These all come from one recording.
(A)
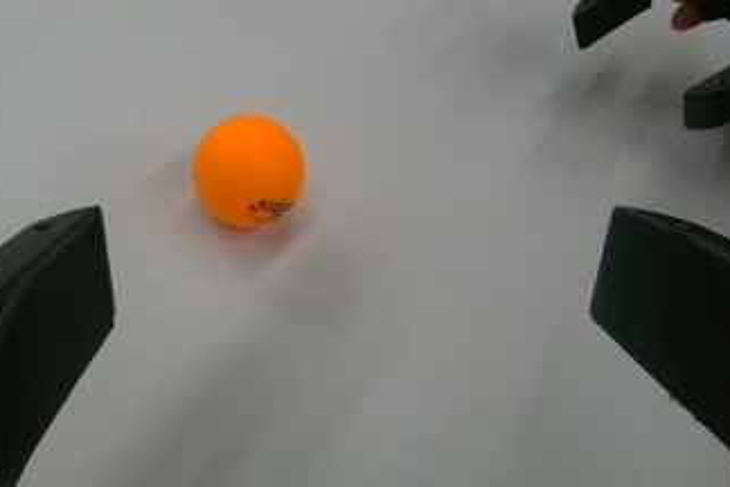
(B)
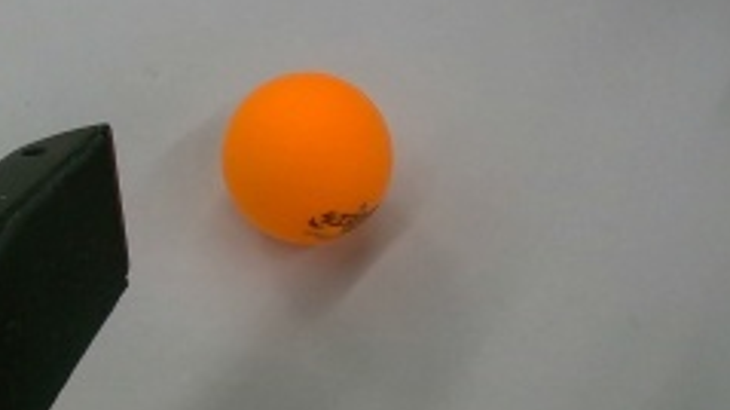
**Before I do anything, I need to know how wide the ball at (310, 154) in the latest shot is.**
3.9 centimeters

